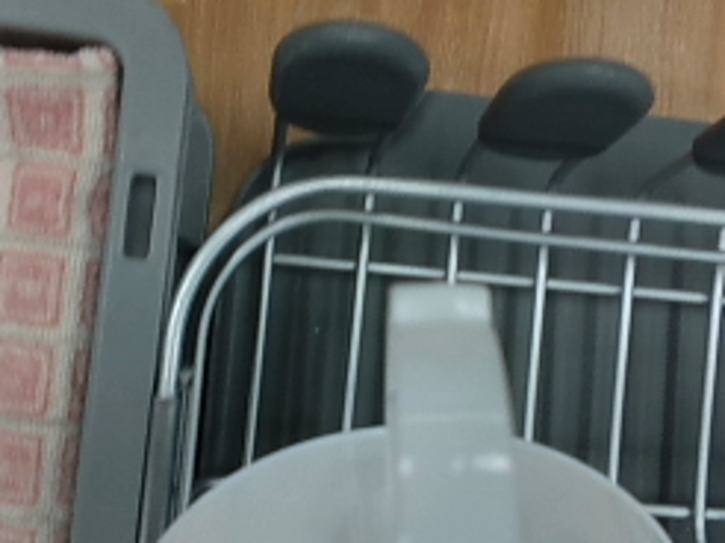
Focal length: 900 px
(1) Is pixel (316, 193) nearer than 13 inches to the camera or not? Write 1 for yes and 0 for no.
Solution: 1
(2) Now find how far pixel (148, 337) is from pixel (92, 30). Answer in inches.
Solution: approximately 3.0 inches
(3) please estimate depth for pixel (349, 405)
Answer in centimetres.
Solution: approximately 29.3 centimetres
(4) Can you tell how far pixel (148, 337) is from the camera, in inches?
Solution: approximately 8.7 inches
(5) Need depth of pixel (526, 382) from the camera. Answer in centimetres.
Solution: approximately 32.2 centimetres
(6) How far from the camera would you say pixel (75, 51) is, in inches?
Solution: approximately 8.9 inches
